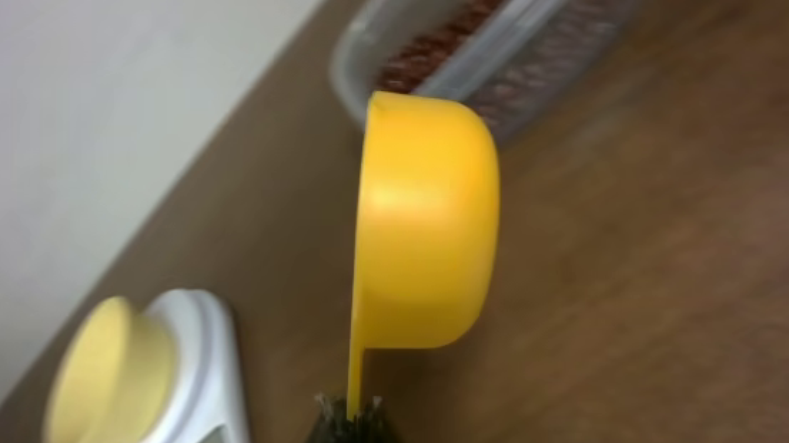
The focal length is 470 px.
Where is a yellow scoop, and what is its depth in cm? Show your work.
Position in the image: (427, 230)
Edges: (355, 254), (492, 263)
Apparent size = √((492 - 355)² + (263 - 254)²) = 137 px
True size ≈ 2.9 cm
Distance from the camera = focal length · true size / apparent size = 470 · 2.9 / 137 = 9.9 cm
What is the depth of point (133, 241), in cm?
66.3
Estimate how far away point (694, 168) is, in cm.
19.2
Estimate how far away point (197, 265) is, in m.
0.486
